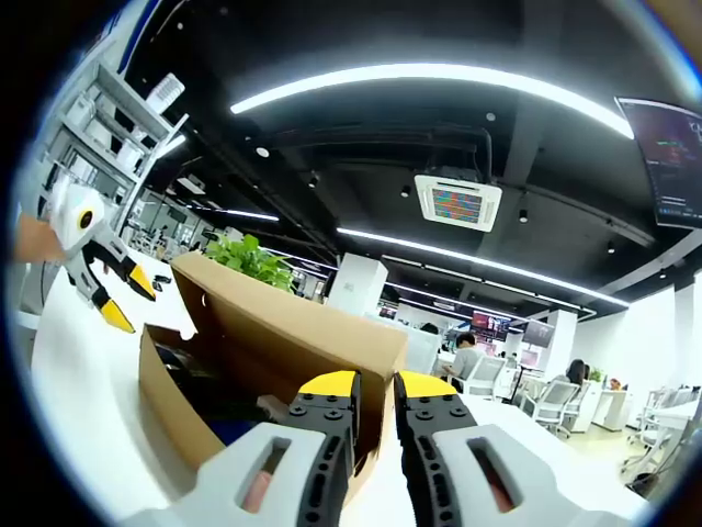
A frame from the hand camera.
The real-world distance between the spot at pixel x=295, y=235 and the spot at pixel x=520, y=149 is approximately 463 cm.
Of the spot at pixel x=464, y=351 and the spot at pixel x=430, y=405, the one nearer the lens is the spot at pixel x=430, y=405.
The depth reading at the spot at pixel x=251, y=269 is 70 cm.
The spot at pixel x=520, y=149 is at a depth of 171 cm.
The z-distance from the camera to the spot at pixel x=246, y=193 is 416 cm.
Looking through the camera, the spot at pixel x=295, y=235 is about 504 cm away.
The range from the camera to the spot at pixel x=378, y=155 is 245 cm.
